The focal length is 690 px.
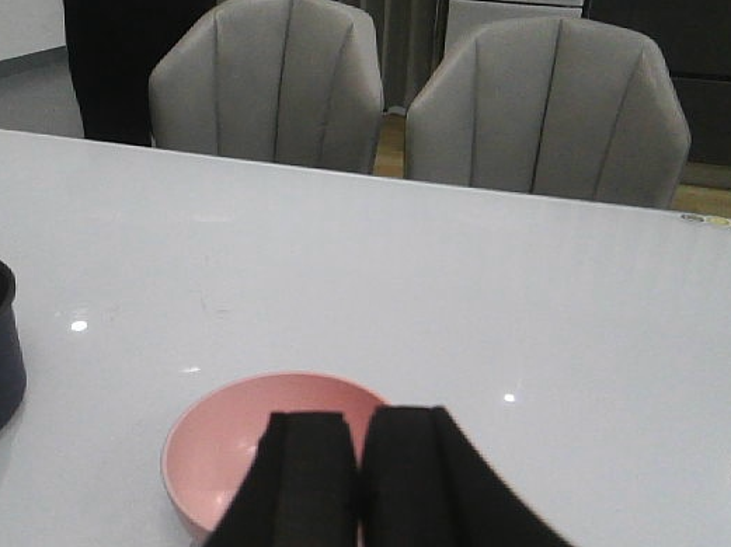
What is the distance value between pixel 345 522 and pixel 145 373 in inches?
17.94

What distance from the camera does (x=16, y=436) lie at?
44.0 cm

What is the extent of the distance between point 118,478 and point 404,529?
0.379 metres

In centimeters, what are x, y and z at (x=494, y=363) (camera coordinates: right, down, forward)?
(10.1, 7.1, 54.3)

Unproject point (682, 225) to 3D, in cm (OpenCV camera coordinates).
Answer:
(36.4, -5.6, 81.2)

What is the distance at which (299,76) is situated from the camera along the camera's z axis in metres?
1.347

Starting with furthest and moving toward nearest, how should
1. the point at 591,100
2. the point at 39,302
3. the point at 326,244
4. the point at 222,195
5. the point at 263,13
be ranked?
the point at 263,13, the point at 591,100, the point at 222,195, the point at 326,244, the point at 39,302

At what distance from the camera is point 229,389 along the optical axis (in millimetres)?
404

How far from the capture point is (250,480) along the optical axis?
91mm

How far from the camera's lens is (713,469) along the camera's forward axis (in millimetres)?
453

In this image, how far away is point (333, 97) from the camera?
1.304 m

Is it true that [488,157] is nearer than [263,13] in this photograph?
Yes

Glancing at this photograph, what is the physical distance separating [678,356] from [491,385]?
0.164m

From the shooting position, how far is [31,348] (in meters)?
0.526

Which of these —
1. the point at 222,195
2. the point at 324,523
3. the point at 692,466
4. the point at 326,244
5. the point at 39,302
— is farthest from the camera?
the point at 222,195

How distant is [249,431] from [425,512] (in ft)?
1.119

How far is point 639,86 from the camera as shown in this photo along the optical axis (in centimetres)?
114.2

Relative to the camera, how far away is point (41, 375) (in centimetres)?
49.8

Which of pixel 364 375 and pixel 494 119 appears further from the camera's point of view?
pixel 494 119

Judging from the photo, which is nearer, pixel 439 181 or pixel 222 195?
pixel 222 195

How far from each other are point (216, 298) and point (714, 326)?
435 mm

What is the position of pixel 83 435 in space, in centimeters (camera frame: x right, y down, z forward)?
(-18.3, 10.5, 44.5)

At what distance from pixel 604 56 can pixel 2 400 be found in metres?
1.075
